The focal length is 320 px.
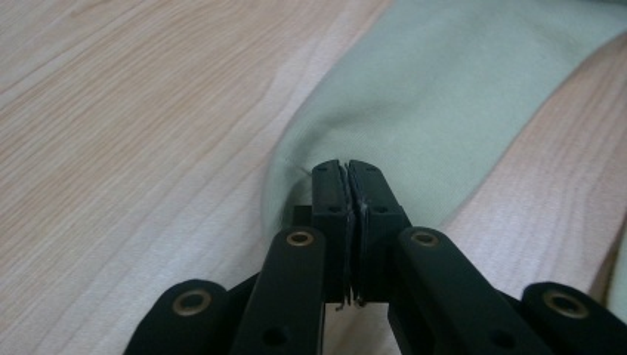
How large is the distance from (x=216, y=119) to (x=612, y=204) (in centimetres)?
14.7

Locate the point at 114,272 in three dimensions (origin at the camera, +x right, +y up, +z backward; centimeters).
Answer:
(-6.8, -3.2, -10.9)

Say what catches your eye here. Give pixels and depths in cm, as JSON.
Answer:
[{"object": "sock", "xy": [445, 96], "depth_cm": 10.9}]

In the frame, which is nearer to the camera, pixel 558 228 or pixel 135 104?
pixel 558 228

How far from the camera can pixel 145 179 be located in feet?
0.392

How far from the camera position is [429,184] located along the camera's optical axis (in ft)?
0.322

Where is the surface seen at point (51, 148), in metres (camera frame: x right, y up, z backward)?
(-0.104, 0.012, -0.125)

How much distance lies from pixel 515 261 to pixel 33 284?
16.2 cm

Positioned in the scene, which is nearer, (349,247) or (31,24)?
(349,247)

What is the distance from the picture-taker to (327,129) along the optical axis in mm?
104

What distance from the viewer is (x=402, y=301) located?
0.232 feet

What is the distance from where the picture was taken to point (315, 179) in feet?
0.296

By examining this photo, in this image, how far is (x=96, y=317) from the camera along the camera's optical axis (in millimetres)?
104

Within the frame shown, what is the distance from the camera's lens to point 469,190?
0.373ft

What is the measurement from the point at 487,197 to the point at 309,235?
2.93 inches

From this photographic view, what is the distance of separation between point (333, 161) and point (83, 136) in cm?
10.2

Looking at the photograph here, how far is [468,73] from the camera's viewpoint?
0.112 meters

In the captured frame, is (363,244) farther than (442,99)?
No
